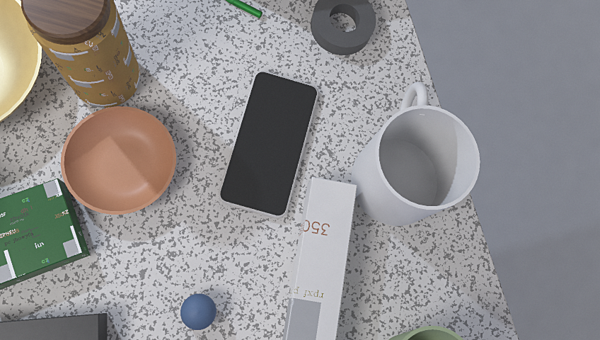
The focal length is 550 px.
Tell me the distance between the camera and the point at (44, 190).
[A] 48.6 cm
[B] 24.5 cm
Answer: [A] 48.6 cm
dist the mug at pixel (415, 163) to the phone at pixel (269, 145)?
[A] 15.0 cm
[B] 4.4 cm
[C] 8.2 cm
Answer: [A] 15.0 cm
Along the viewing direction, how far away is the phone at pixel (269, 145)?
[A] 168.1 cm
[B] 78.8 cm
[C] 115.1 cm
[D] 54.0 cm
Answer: [D] 54.0 cm
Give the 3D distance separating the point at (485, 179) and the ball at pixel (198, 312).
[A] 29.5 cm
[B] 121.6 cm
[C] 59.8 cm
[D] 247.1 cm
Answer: [B] 121.6 cm
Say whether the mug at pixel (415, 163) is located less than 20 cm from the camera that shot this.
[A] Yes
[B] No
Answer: [B] No
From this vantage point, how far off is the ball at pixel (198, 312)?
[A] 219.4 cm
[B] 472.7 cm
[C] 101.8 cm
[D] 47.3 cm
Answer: [D] 47.3 cm
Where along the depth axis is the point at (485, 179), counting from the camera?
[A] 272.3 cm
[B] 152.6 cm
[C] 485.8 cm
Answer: [B] 152.6 cm
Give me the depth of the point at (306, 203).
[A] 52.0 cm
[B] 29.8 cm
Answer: [A] 52.0 cm
